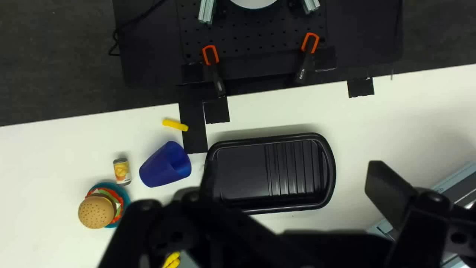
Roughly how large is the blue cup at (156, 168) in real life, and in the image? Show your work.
Actual size ≈ 10.1 cm
Edges: (140, 177), (187, 154)
Apparent size = √((187 - 140)² + (177 - 154)²) = 52 px
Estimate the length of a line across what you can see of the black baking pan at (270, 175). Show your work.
Actual size ≈ 15.0 cm
Edges: (264, 137), (271, 212)
Apparent size = √((271 - 264)² + (212 - 137)²) = 75 px
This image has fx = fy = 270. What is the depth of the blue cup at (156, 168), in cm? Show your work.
Depth = focal length × actual size / apparent size = 270 × 10.1 / 52 = 52.4 cm
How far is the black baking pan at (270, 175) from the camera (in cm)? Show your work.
Depth = focal length × actual size / apparent size = 270 × 15.0 / 75 = 54.0 cm
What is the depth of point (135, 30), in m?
0.589
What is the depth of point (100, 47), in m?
1.395
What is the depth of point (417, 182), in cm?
54.7
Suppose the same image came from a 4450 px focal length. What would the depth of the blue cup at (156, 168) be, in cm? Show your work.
Depth = focal length × actual size / apparent size = 4450 × 10.1 / 52 = 864.3 cm
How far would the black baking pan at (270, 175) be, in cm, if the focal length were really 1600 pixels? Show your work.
Depth = focal length × actual size / apparent size = 1600 × 15.0 / 75 = 320.0 cm
